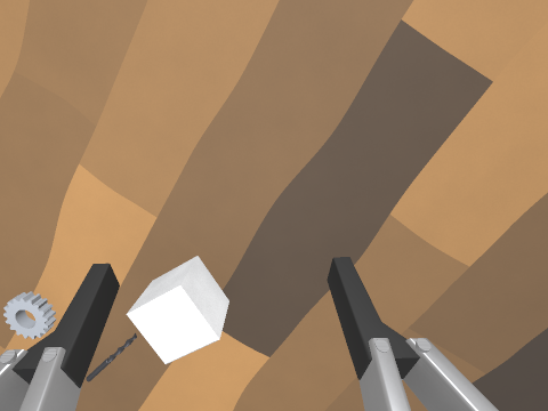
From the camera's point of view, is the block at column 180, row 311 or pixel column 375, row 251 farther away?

pixel column 375, row 251

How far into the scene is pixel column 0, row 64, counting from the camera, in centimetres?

13cm

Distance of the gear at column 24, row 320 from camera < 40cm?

yes

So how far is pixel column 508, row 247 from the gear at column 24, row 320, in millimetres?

293mm

